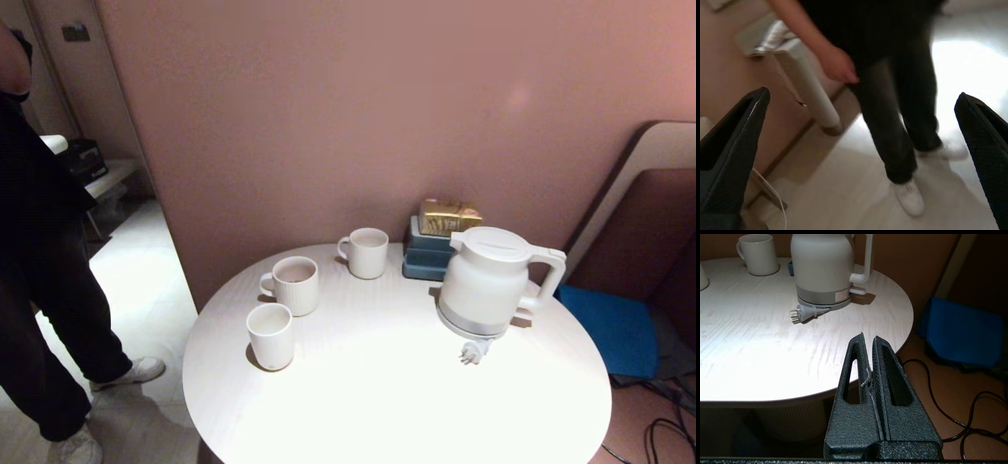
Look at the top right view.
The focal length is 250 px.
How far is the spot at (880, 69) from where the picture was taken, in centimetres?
Estimated at 88 cm.
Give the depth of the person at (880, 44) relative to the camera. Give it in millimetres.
Looks like 780 mm.
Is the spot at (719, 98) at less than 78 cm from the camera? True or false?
False.
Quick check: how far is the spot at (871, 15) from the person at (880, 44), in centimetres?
Straight line: 9 cm.
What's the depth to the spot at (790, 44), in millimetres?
Roughly 1455 mm.
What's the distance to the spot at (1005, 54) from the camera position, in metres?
I'd estimate 1.83 m.
